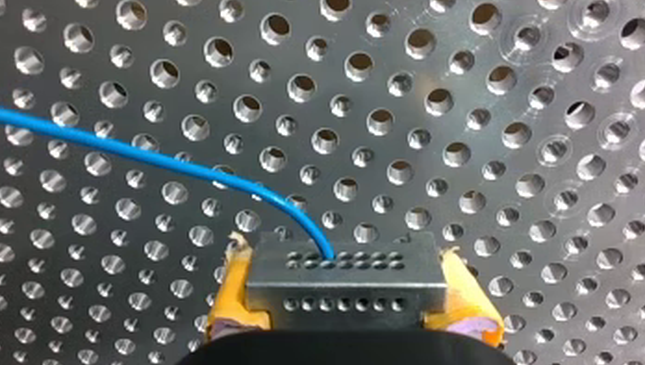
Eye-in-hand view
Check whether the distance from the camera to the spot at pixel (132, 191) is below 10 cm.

No.

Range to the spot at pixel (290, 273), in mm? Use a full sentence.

The spot at pixel (290, 273) is at a depth of 115 mm.

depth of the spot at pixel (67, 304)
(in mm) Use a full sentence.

From the viewpoint of this photo, the spot at pixel (67, 304) is 239 mm away.

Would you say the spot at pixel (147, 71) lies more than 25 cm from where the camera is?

No.

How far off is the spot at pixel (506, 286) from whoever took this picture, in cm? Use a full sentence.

In this image, the depth of the spot at pixel (506, 286) is roughly 21.5 cm.

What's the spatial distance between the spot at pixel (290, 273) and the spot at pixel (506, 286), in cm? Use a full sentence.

A straight line from the spot at pixel (290, 273) to the spot at pixel (506, 286) would be 12.9 cm long.

